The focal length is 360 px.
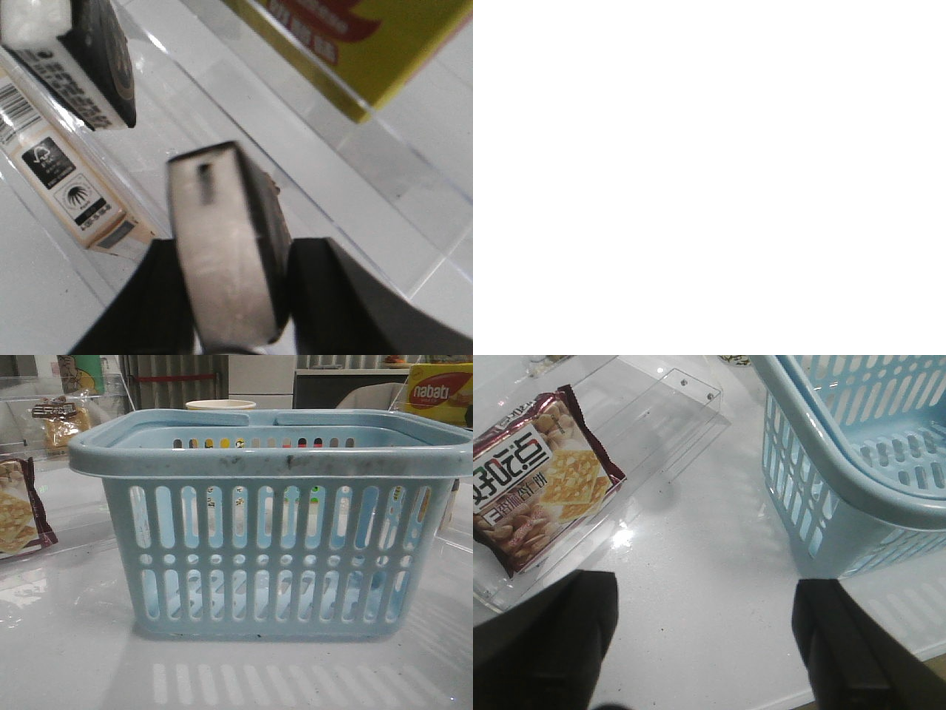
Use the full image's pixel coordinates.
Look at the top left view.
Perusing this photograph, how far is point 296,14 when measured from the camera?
0.102 m

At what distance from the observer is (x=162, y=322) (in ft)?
0.265

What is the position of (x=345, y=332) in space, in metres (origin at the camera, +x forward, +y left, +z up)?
(0.081, -0.024, -0.036)

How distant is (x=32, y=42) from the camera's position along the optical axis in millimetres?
118

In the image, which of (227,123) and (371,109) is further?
(227,123)

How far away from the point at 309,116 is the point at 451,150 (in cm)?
18.4

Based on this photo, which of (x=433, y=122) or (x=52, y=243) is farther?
(x=433, y=122)

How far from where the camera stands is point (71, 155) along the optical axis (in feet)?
0.550

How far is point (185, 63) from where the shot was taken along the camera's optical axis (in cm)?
28.3

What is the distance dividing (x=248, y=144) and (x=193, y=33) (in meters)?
0.102

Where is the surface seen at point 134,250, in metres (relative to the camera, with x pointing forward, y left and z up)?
(0.214, 0.058, -0.048)

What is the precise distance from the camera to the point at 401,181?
155 millimetres

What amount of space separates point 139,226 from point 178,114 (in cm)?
10.7

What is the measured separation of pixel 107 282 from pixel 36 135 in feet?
0.366

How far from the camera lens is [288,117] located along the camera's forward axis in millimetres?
275

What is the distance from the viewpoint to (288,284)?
0.106m

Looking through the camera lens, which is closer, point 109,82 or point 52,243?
point 109,82
